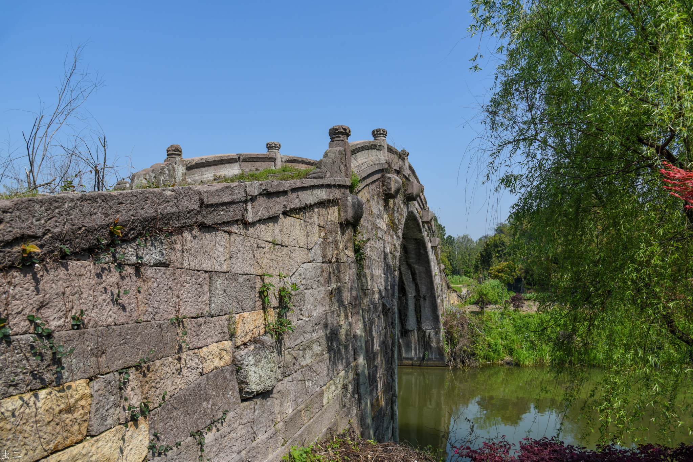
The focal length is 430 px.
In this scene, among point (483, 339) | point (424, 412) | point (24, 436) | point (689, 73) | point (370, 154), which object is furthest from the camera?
point (483, 339)

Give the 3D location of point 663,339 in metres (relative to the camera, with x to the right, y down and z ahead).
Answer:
(2.81, 0.96, 3.78)

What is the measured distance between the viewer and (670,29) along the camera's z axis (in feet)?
11.0

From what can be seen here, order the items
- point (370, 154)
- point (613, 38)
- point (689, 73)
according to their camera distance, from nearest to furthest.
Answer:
point (689, 73) < point (613, 38) < point (370, 154)

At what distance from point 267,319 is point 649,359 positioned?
331cm

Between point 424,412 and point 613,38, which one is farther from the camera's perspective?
point 424,412

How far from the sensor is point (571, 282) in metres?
4.52

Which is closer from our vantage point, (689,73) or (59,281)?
(59,281)

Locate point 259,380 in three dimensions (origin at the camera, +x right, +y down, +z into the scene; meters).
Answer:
(-0.64, 1.09, 3.11)

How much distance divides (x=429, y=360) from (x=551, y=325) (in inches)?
466

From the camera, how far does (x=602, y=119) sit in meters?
3.72

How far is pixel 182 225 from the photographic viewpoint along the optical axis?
2537 millimetres

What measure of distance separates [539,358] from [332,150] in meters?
13.6

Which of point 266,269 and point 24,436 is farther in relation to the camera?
point 266,269

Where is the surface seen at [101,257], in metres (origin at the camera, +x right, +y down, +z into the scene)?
(-1.16, 0.13, 2.02)

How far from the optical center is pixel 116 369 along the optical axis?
81.1 inches

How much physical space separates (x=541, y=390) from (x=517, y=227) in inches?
88.0

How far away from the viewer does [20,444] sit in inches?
64.1

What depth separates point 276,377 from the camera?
337 centimetres

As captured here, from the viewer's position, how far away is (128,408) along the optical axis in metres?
2.10

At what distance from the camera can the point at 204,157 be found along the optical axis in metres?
8.65

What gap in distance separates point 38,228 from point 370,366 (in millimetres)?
4915

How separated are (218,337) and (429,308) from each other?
13291 millimetres
